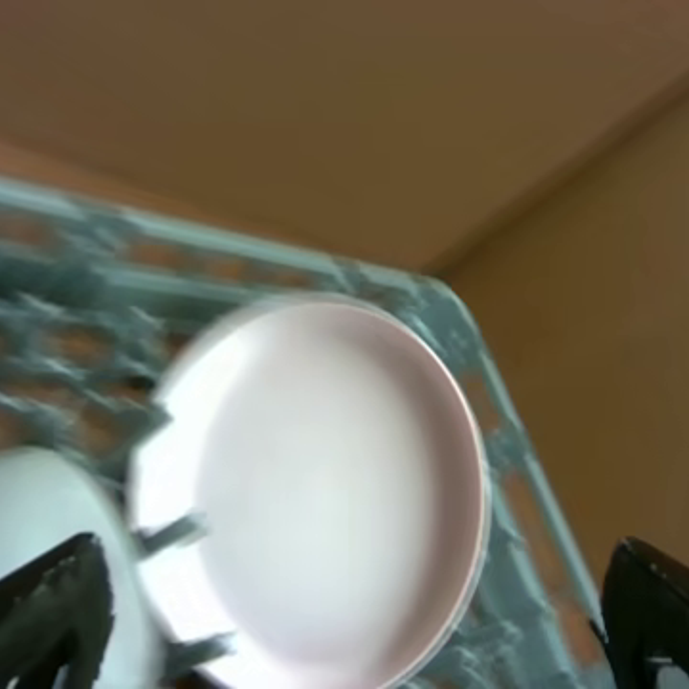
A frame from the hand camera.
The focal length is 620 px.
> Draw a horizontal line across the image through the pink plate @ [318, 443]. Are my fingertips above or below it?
Below
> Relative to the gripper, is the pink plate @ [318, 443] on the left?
Yes
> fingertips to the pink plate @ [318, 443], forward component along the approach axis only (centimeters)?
18.5 centimeters
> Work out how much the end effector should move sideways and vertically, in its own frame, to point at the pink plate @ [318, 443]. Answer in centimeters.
1.9 centimeters left and 10.1 centimeters down
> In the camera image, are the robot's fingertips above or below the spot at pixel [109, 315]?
Below
